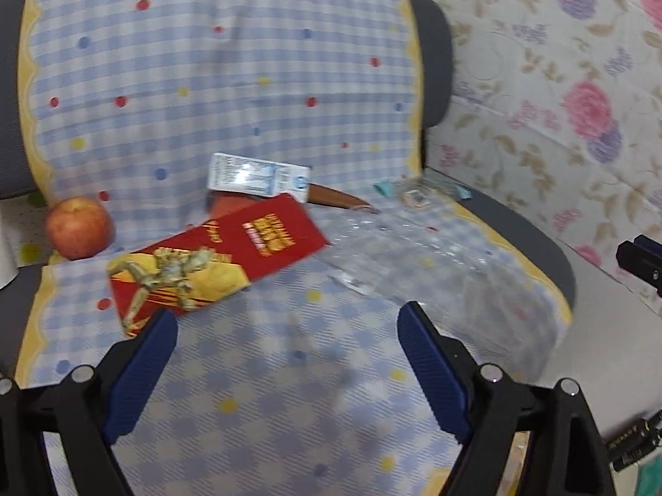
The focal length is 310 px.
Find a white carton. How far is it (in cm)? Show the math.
Location: (259, 180)
Opposite edges: (209, 171), (309, 184)
Size in pixels = sqrt((309 - 209)^2 + (184 - 171)^2) = 101 px
Actual size ≈ 11.0 cm
Distance from the camera = focal length * actual size / size in pixels = 310 * 11.0 / 101 = 33.8 cm
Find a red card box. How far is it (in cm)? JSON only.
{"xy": [215, 264], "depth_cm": 27.6}
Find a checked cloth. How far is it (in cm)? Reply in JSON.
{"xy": [277, 403], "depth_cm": 18.4}
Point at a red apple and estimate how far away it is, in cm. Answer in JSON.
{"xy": [79, 228], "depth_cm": 29.4}
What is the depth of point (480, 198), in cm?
45.8
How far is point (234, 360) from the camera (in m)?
0.214
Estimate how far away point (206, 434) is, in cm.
16.7
